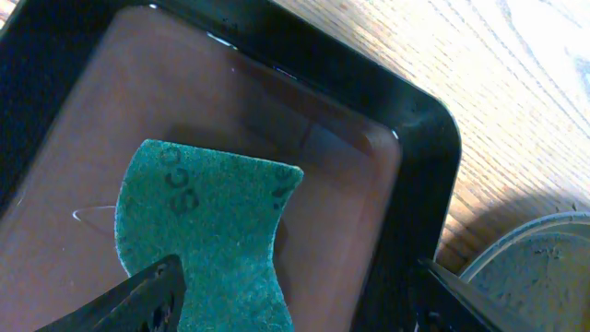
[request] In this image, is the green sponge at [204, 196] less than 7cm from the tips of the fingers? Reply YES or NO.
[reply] YES
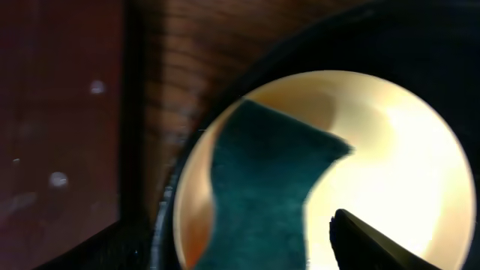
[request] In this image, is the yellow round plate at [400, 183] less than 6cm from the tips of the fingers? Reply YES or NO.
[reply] NO
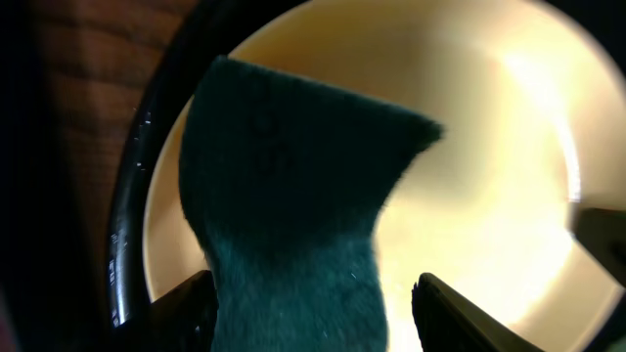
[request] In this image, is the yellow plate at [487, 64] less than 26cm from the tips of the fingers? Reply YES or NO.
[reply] YES
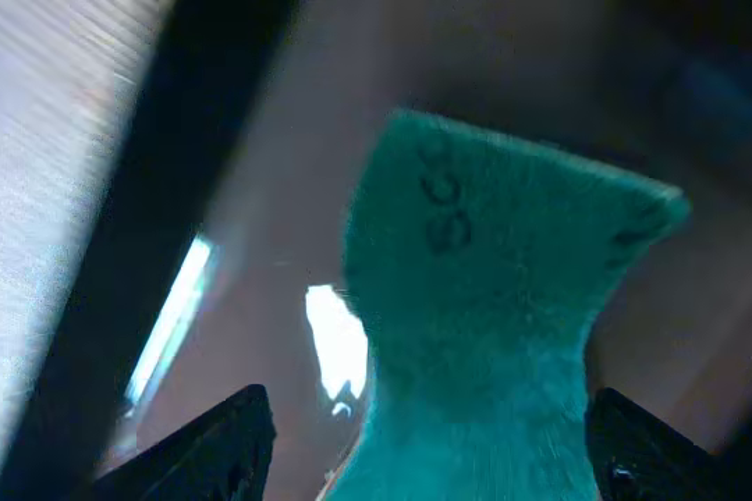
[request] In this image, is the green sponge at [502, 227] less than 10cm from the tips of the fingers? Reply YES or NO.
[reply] YES
